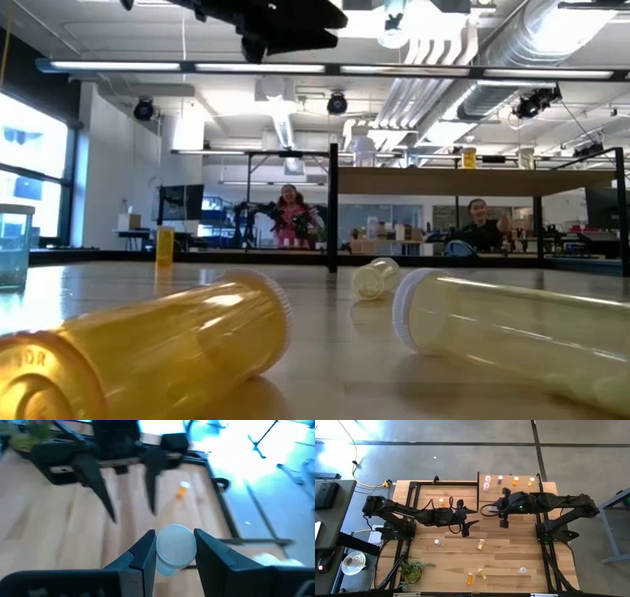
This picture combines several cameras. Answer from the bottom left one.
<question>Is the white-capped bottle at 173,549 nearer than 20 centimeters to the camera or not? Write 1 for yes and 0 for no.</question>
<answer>1</answer>
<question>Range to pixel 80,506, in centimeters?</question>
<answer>45.9 centimeters</answer>
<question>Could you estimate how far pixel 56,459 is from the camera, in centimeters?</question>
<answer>18.7 centimeters</answer>
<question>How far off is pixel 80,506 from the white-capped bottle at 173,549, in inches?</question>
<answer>17.2 inches</answer>
